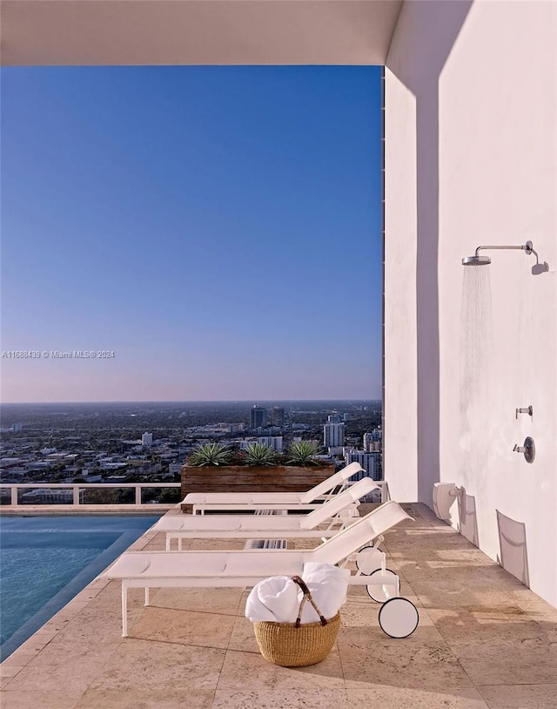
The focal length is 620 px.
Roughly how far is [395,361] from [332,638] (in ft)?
18.5

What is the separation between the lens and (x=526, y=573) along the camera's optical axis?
3.77m

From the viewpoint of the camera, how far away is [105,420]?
11820mm

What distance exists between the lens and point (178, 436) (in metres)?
11.0

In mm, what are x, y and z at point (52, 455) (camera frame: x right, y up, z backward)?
(-3866, -1736, -10672)

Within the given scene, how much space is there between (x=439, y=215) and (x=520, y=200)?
1939 millimetres

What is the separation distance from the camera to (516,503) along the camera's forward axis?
3945 mm

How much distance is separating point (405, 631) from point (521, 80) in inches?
129

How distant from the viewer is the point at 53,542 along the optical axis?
6.34m

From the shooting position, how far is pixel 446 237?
555 centimetres

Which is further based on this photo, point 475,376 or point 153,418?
point 153,418

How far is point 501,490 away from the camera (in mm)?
4211

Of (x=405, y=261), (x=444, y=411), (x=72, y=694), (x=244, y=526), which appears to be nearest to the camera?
(x=72, y=694)

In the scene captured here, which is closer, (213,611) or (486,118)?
(213,611)

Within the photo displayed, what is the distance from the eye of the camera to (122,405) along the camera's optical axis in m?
12.8

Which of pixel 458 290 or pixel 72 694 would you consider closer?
pixel 72 694

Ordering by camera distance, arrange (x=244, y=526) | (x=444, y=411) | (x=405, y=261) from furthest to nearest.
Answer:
1. (x=405, y=261)
2. (x=444, y=411)
3. (x=244, y=526)

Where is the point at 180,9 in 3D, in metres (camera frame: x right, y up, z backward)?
(-1.18, 4.14, -7.48)

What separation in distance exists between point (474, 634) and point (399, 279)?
5.35m

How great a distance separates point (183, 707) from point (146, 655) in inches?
21.8

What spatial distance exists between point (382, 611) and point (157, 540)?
249 centimetres

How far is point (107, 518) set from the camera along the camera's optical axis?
7051 mm

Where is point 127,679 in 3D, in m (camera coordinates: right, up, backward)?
(-0.62, -1.32, -2.54)
